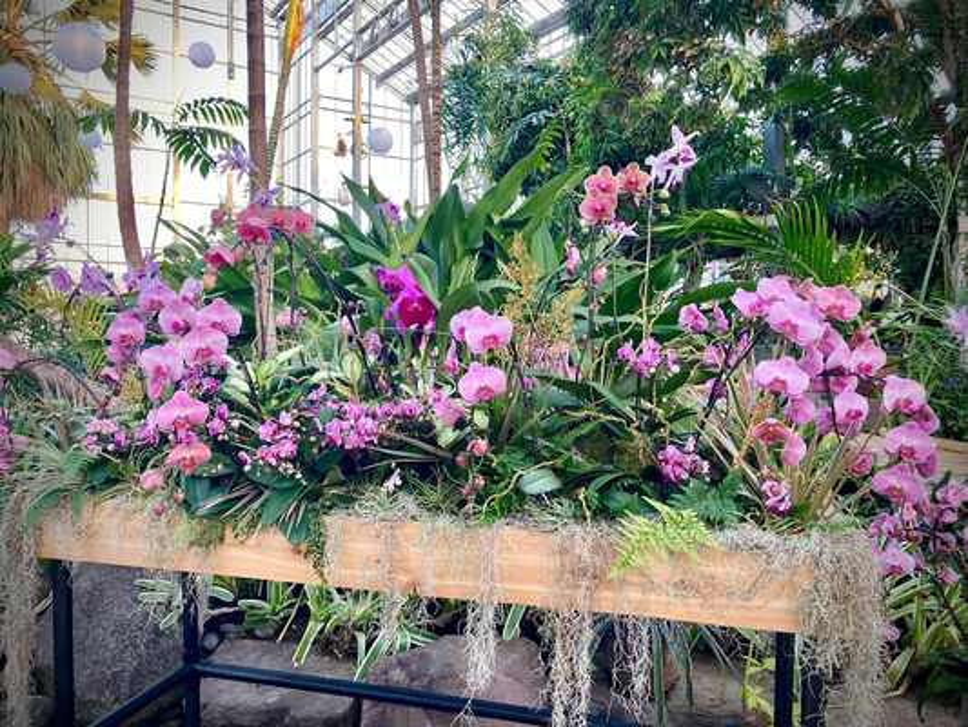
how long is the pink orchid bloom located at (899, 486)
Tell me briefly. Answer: It measures roughly 0.10 m.
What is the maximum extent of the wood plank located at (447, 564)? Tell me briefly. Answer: About 1.37 m.
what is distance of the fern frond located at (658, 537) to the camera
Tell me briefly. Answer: It's roughly 1.91 m from the lens.
